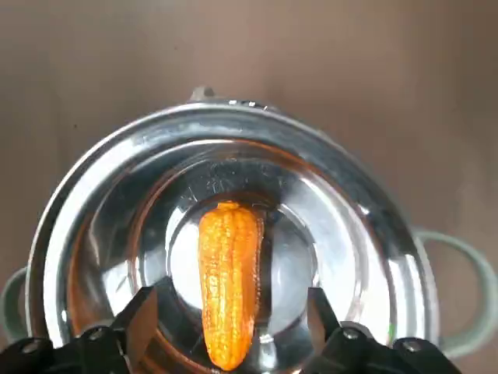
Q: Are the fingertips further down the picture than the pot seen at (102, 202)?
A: Yes
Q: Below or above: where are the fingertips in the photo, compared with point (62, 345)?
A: Above
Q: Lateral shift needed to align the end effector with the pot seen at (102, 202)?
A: Left 9.1 cm
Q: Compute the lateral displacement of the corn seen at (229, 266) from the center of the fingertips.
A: Left 0.5 cm
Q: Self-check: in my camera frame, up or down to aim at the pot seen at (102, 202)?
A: Up
